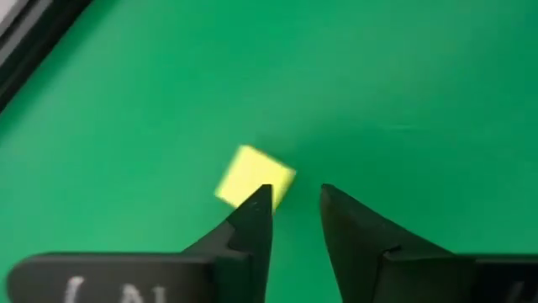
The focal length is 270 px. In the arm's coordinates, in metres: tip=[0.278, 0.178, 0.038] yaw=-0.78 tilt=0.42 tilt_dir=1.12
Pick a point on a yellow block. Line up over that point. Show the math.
Yellow block: at (255, 169)
Spot straight below the gripper: (299, 194)
Offset right in the picture ~ -0.020 m
Offset up in the picture ~ 0.013 m
Picture right, in the arm's axes = (cos(yaw), sin(yaw)) = (cos(-0.78), sin(-0.78)) = (0.711, -0.703)
Picture up, in the arm's axes = (-sin(yaw), cos(yaw)) = (0.703, 0.711)
Move = offset right * picture right + offset up * picture up = -0.020 * (0.711, -0.703) + 0.013 * (0.703, 0.711) = (-0.005, 0.023) m
Goal = tip + move = (0.278, 0.178) + (-0.005, 0.023) = (0.273, 0.201) m
Length of the move = sqrt((-0.005)**2 + 0.023**2) = 0.024 m
Already lined up (within 0.02 m)? 0.024 >= 0.02, so no
